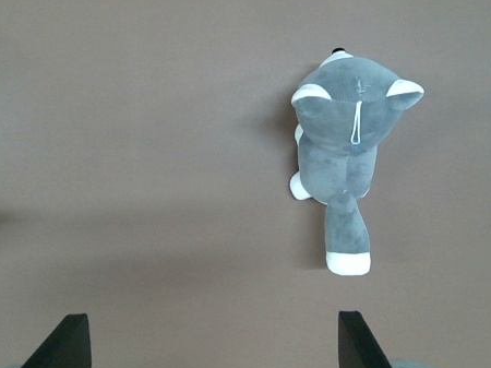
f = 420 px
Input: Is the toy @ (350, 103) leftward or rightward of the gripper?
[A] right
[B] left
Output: [A]
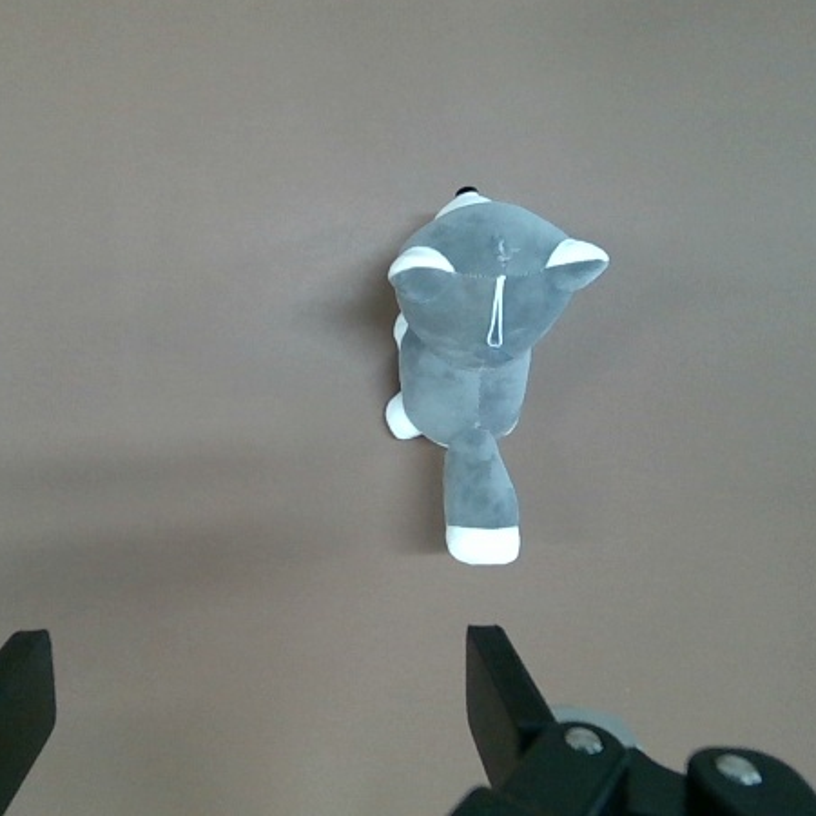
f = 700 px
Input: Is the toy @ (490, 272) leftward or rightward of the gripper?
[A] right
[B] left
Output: [A]
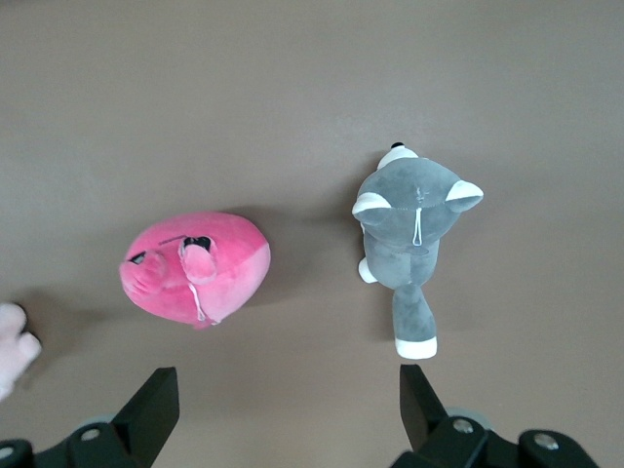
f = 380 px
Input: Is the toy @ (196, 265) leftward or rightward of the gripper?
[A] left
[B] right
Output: [A]
